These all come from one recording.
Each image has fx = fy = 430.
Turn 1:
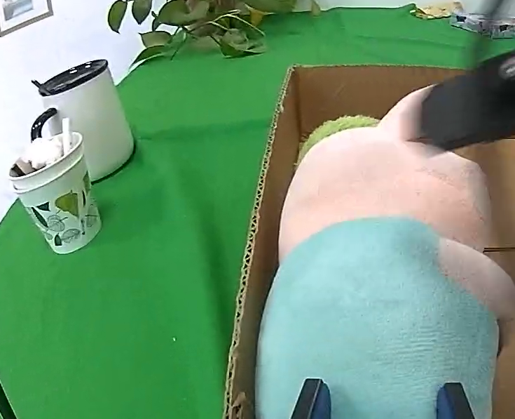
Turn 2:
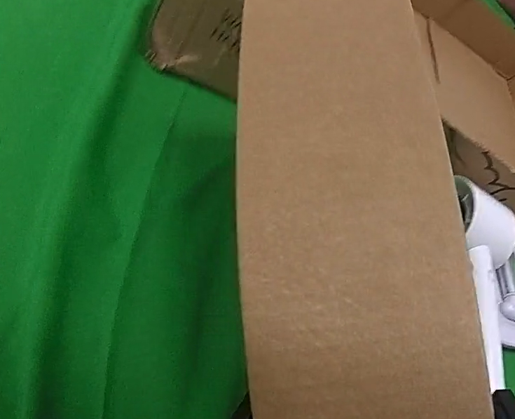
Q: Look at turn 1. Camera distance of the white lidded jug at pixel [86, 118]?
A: About 0.407 m
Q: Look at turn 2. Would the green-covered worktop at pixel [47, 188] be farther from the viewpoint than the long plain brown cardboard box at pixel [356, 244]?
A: Yes
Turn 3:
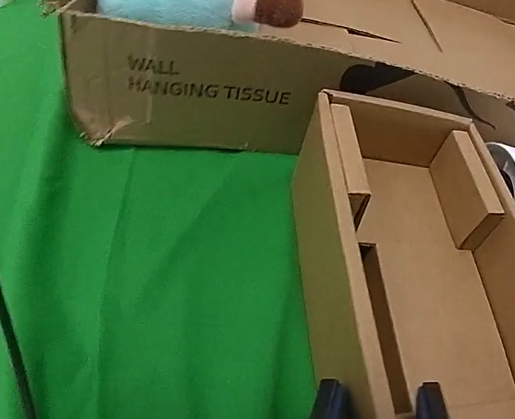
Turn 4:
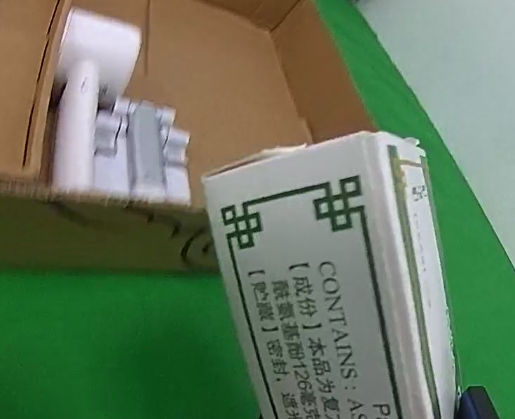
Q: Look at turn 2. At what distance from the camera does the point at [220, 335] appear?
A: About 0.180 m
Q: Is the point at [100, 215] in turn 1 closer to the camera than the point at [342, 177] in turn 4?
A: No
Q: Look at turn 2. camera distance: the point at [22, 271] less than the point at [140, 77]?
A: Yes
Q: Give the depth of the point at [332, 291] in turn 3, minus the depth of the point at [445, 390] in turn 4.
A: 0.049 m
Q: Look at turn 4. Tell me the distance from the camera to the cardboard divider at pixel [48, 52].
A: About 0.208 m
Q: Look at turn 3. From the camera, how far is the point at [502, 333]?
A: About 0.143 m
